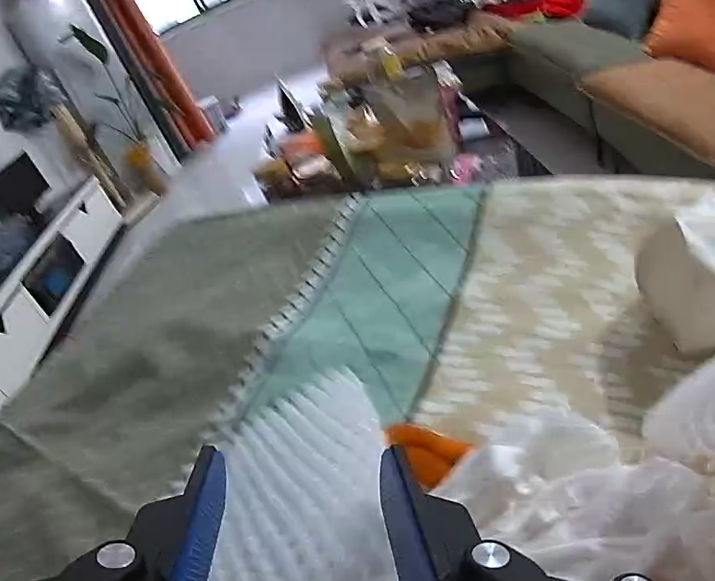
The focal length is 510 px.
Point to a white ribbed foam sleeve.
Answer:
[306,506]

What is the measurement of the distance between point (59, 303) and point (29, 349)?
32.5 centimetres

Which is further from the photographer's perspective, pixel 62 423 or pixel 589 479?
pixel 62 423

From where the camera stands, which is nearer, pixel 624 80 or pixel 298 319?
pixel 298 319

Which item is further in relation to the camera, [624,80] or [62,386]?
[624,80]

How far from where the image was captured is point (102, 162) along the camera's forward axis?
287.3 centimetres

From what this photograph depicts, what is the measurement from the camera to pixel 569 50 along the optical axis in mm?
1518

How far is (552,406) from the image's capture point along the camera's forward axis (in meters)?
0.185

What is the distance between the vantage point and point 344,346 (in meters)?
0.246

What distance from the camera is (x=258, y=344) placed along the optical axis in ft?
0.872

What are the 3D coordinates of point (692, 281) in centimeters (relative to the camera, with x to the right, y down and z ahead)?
(12.7, -0.6, 16.1)

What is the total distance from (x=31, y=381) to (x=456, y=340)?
0.313 m

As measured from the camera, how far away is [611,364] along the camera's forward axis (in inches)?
7.44

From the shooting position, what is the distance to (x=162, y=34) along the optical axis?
4.059 metres

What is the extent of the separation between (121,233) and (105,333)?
2693mm

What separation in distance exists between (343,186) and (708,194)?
88.4 centimetres

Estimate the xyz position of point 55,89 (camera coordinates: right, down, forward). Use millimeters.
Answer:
(-1796, -1284, 2519)

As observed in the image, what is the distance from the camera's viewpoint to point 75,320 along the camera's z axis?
2.112 metres

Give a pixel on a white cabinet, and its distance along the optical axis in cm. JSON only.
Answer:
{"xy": [35, 293], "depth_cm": 188.8}
